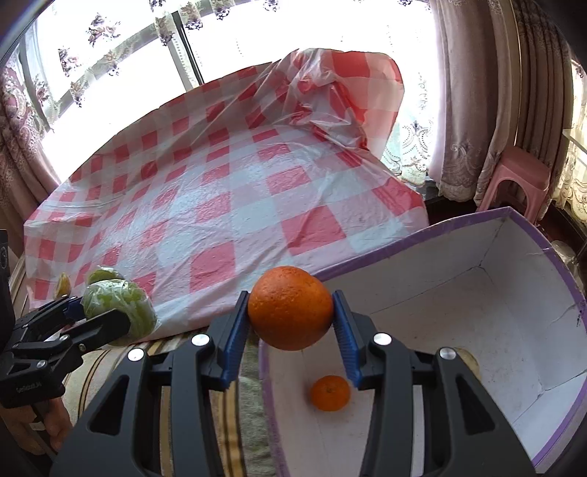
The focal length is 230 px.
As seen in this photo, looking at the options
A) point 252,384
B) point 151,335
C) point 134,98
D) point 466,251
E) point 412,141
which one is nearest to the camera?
point 252,384

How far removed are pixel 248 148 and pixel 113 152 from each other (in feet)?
1.680

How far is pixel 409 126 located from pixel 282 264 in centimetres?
99.6

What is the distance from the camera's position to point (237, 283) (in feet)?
0.689

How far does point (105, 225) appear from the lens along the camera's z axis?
0.427m

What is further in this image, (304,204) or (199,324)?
(304,204)

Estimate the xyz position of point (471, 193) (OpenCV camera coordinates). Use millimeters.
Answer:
(905, -243, 857)

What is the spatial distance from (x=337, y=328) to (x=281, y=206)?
19.6 cm

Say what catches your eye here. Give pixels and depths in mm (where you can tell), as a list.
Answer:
- pink stool (524, 166)
- checked tablecloth (219, 205): 312 mm

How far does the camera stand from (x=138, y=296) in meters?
0.126

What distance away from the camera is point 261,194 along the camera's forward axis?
301 mm

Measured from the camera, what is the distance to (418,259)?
21.2 cm

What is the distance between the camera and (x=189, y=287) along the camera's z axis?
223 mm

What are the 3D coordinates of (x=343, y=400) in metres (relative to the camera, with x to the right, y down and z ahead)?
(0.052, 0.160, 0.183)

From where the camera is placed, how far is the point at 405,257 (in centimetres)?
20.4

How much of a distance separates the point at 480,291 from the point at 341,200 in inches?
9.45

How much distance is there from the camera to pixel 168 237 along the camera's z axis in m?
0.295

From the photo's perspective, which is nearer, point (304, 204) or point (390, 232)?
point (390, 232)
